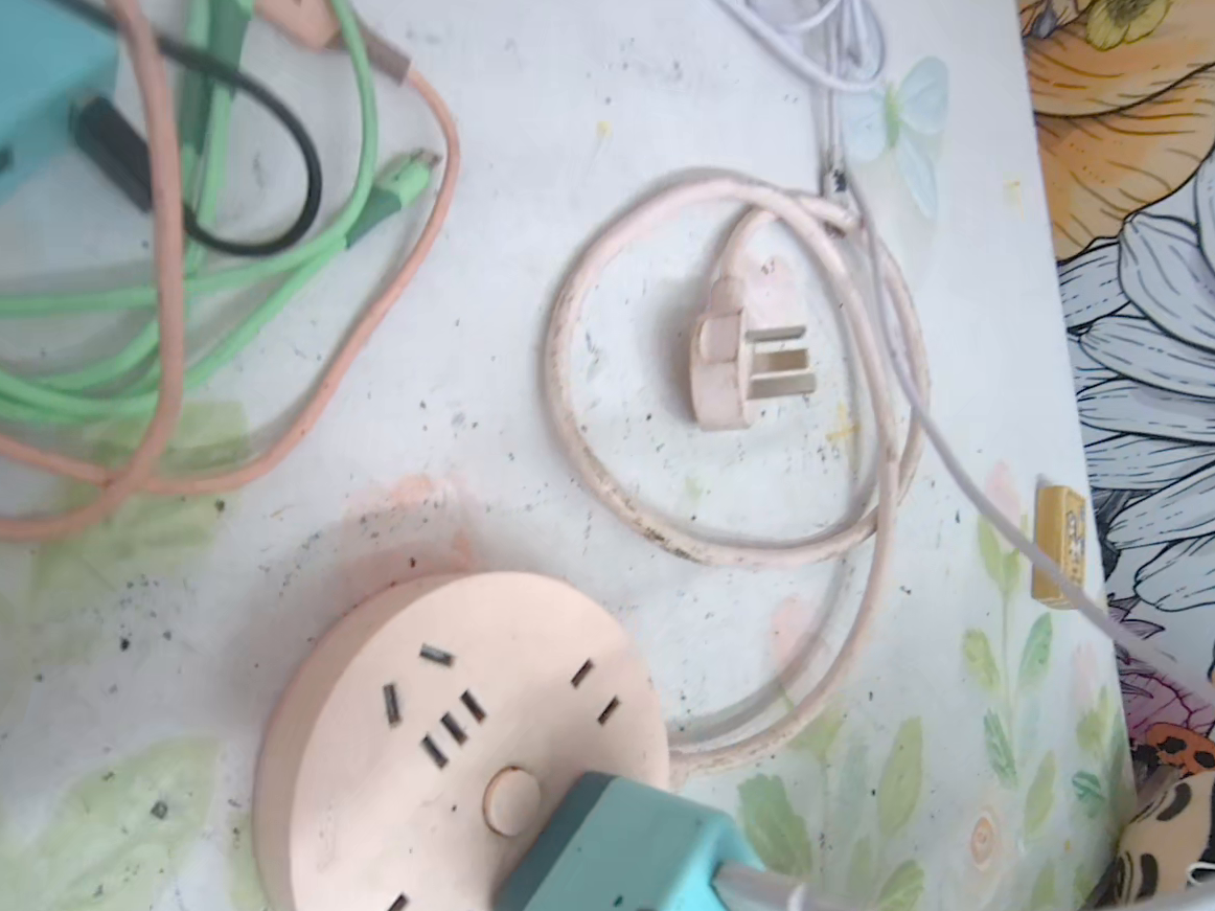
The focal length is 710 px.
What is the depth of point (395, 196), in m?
0.178
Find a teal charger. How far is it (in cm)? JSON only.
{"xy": [629, 849], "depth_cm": 14.5}
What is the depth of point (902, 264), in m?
0.331
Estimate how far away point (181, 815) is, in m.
0.151
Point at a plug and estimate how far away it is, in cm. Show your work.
Pixel: (748, 352)
Endpoints: (690, 355), (804, 335)
Span in pixels = sqrt((804 - 690)^2 + (355 - 335)^2) = 116 px
Physical span: about 3.7 cm
Distance from the camera = focal length * physical span / span in pixels = 710 * 3.7 / 116 = 22.6 cm
